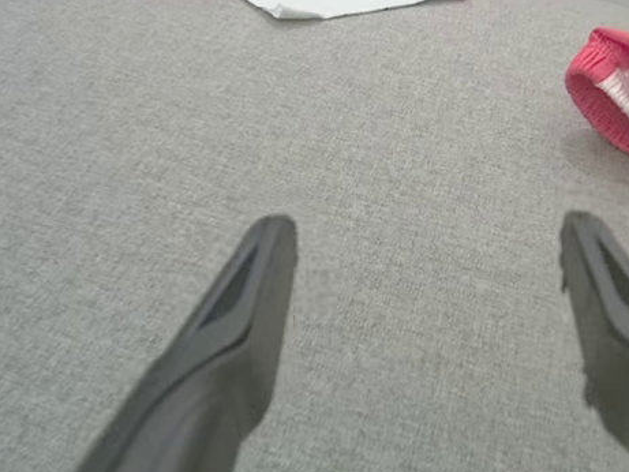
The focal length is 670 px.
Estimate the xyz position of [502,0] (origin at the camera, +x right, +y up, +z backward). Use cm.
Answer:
(11.2, 14.1, -37.6)

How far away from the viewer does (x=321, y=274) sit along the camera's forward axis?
20.8cm

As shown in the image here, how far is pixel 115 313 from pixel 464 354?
98 millimetres

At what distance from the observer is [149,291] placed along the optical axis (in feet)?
0.664

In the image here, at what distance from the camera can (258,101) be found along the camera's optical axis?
0.879 feet

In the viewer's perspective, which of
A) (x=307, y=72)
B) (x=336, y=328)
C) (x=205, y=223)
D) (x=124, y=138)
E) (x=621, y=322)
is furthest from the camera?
(x=307, y=72)

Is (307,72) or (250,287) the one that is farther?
(307,72)

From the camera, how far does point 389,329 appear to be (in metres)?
0.195

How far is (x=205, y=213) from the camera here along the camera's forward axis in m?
0.223

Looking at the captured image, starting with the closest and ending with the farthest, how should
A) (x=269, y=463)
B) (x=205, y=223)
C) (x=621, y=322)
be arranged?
(x=621, y=322)
(x=269, y=463)
(x=205, y=223)

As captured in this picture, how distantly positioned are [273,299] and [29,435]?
10.9cm

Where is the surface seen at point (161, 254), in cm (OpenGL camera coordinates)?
(-4.5, -0.5, -21.1)

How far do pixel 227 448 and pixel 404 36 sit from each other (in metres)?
0.274

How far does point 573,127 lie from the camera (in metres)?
0.268

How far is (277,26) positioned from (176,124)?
0.092 m

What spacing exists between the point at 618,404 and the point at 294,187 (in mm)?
164

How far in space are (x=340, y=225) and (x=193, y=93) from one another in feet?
0.300

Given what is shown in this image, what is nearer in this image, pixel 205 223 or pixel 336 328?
pixel 336 328

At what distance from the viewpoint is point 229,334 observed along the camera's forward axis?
0.084m

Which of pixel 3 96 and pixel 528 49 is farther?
pixel 528 49

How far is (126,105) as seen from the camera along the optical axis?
0.857ft

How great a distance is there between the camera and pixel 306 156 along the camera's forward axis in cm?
24.4

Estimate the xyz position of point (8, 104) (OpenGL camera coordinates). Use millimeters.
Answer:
(-111, 49, -260)
